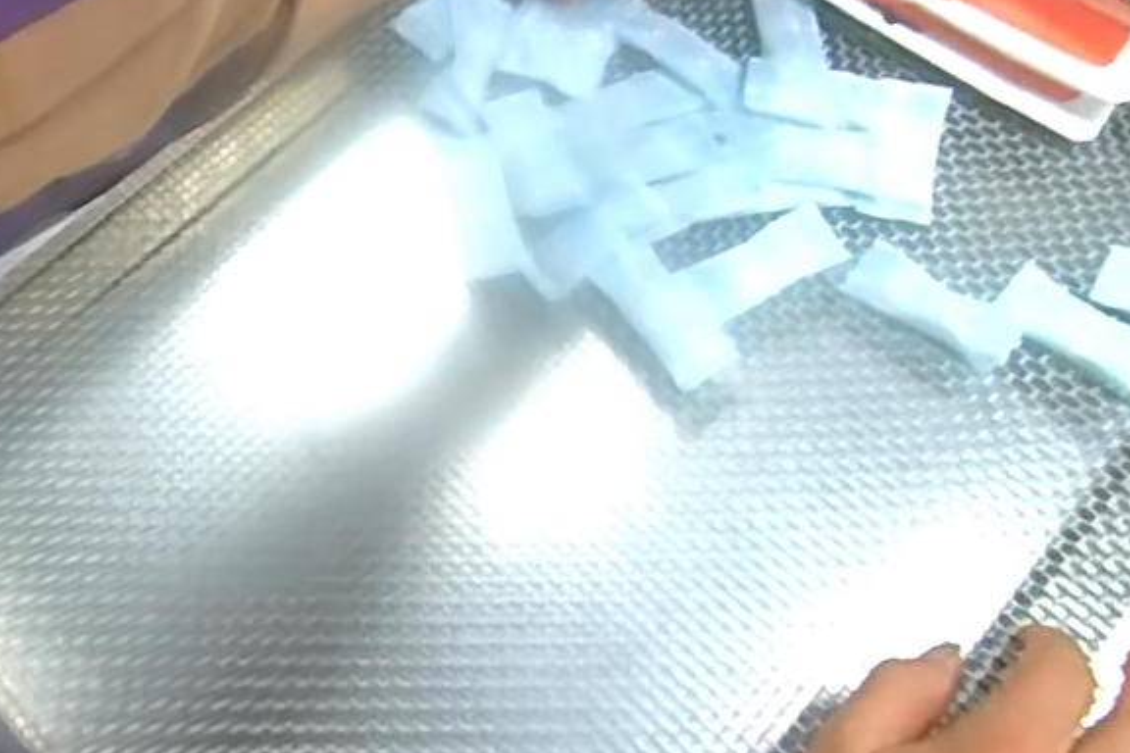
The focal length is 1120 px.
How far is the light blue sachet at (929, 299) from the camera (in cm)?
45.3
